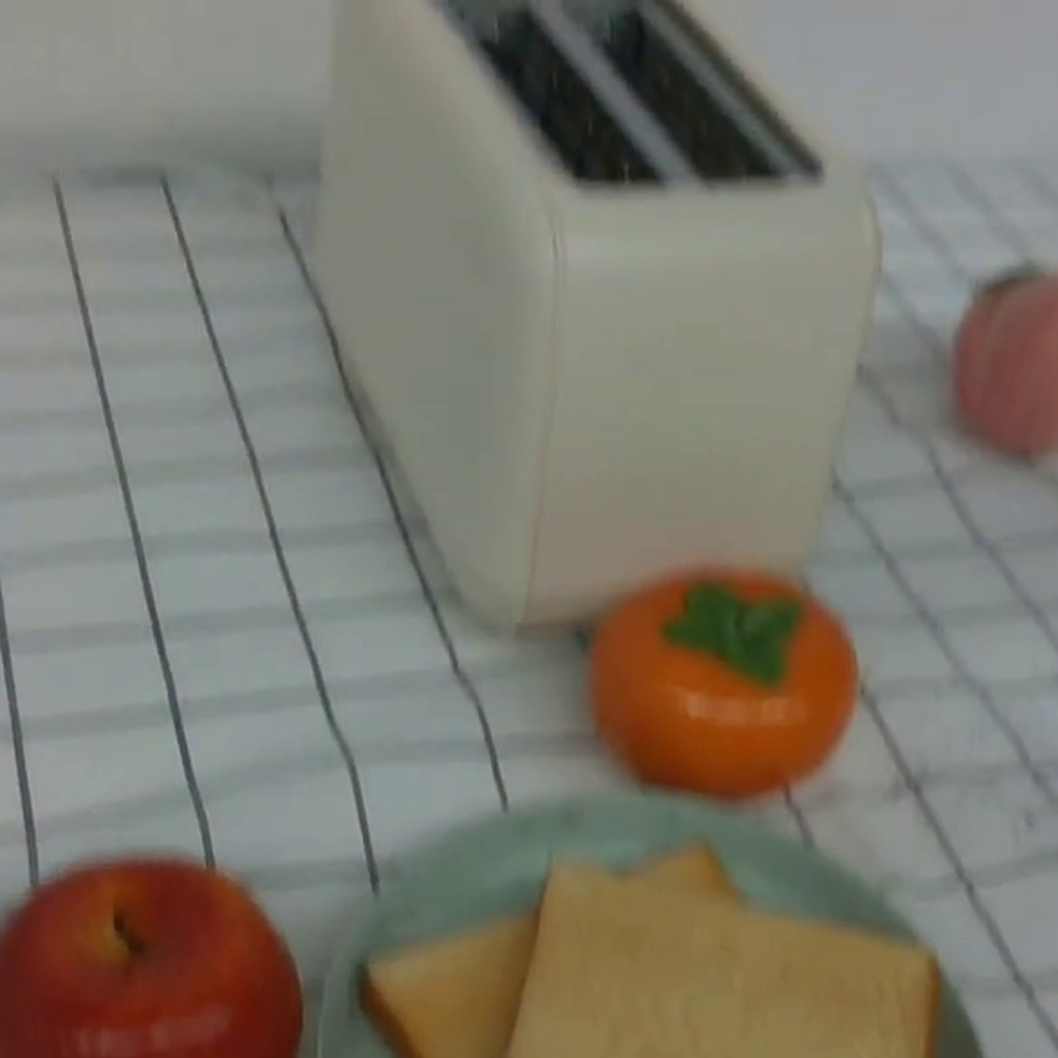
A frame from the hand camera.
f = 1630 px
<question>To set a block down between the red apple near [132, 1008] and the toaster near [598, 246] in the image, which side of the toaster should it go on, left or right?</question>
<answer>left</answer>
<question>Put a dot at the midpoint of the toaster and the red apple: is the toaster to the dot's right or left?</question>
<answer>right</answer>
<question>Which of the orange persimmon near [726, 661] or the red apple leaves more empty space between itself and the bottom of the image?</question>
<answer>the orange persimmon</answer>
